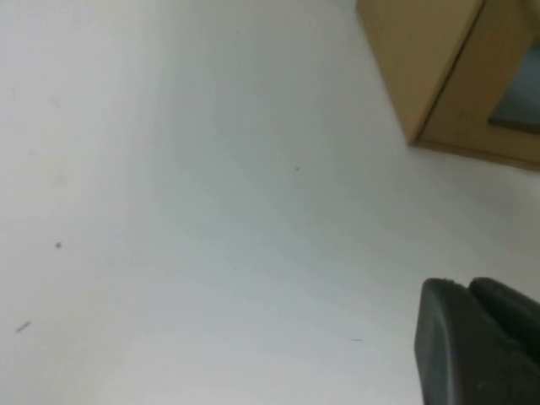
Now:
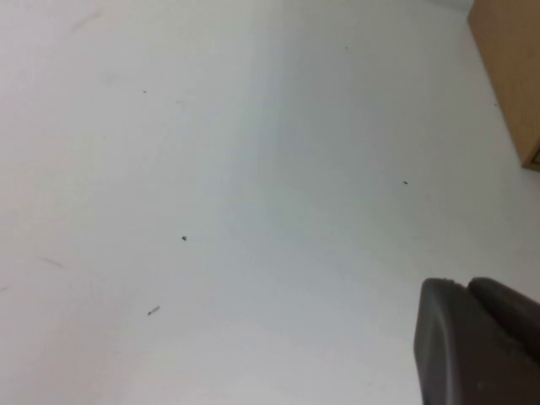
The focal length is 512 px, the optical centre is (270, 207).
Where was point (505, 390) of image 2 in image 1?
on the gripper
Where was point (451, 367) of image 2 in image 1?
on the gripper
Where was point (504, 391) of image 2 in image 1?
on the gripper
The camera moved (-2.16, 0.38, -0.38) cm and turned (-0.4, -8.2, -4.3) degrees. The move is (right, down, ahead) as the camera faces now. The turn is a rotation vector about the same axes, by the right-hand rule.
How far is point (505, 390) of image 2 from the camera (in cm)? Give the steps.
In image 1: it moves with the camera, so can't triangulate
Estimated depth ≈ 7.4 cm
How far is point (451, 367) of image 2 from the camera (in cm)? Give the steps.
In image 1: it moves with the camera, so can't triangulate
Estimated depth ≈ 8.2 cm
